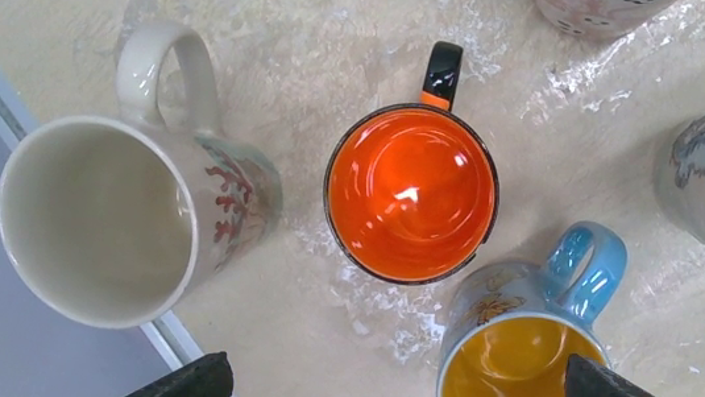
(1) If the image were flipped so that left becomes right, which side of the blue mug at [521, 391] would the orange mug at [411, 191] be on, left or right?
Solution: right
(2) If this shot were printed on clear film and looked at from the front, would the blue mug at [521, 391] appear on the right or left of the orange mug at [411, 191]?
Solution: right
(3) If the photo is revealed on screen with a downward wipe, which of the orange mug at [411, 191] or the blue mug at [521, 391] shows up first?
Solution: the orange mug
